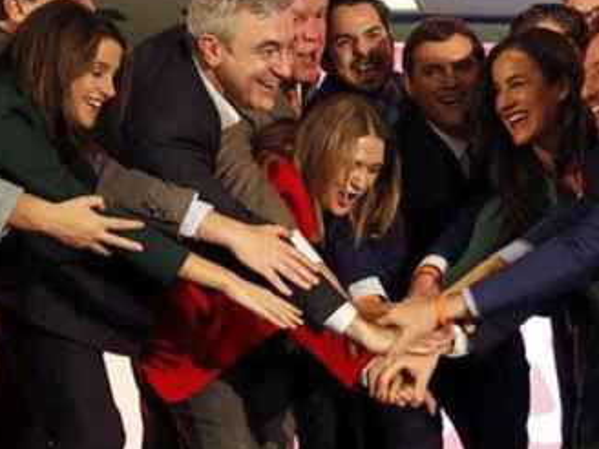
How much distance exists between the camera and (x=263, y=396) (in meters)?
3.73

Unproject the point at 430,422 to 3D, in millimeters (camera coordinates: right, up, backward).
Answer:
(272, -413, -3903)

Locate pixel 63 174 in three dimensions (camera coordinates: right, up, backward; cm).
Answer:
(-43, 9, -340)

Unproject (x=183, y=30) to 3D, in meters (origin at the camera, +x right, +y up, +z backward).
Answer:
(-0.24, 0.40, -3.85)

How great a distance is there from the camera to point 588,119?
4.06 meters

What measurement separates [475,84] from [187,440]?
3.54ft

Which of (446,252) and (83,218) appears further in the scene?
(446,252)

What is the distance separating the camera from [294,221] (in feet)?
12.4

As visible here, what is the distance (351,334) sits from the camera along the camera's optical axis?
3691 millimetres

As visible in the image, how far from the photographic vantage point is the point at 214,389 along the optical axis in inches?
142

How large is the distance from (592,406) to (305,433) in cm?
61

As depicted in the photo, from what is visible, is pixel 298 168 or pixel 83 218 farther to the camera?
pixel 298 168

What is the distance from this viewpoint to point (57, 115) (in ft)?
11.5

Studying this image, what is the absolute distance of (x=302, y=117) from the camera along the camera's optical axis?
3994mm

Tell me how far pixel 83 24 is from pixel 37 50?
4.1 inches

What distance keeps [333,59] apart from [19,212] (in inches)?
49.5

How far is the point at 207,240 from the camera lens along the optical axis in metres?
3.55

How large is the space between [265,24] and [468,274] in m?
0.71

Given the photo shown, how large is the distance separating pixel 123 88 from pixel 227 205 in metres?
0.34

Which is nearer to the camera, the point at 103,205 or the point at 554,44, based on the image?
the point at 103,205

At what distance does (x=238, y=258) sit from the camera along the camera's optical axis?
3.51m
